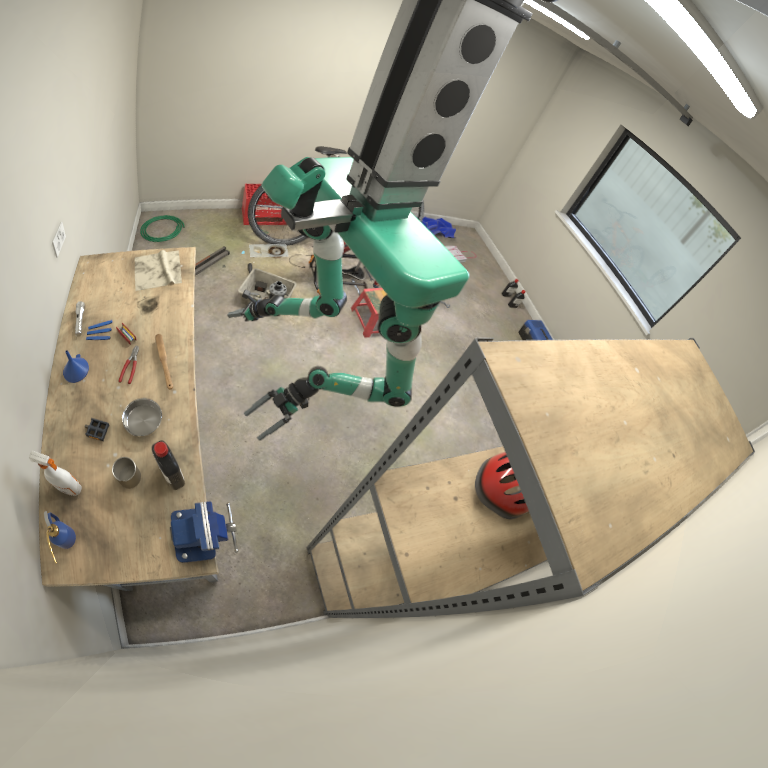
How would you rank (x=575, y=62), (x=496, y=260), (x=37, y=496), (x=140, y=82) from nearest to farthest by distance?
(x=37, y=496), (x=140, y=82), (x=575, y=62), (x=496, y=260)

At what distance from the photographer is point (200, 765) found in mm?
162

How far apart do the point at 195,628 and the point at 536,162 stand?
466.6 cm

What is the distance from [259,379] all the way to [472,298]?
2.16 metres

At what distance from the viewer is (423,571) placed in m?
0.93

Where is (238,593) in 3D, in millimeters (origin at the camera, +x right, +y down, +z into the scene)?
(-746, 1074, 1756)

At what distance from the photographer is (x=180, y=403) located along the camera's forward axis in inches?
51.91

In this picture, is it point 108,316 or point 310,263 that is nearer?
point 108,316

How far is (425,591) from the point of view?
0.90 m

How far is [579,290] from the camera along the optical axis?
323.8cm

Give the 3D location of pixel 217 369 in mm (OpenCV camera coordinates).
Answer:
(-1072, -93, 2415)

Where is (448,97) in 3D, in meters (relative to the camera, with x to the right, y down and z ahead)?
(0.116, -0.515, 0.582)

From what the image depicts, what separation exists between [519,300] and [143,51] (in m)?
3.95

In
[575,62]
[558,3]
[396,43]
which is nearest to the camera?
[396,43]

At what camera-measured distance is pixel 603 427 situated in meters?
0.59

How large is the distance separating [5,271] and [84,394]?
557 millimetres

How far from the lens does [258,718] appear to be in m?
0.27

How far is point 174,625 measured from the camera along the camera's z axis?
1547 mm

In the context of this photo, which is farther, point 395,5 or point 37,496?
point 395,5

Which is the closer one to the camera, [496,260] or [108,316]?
[108,316]

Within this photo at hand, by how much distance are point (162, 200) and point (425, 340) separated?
8.852ft

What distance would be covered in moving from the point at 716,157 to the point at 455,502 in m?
2.99

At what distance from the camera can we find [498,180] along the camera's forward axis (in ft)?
12.84
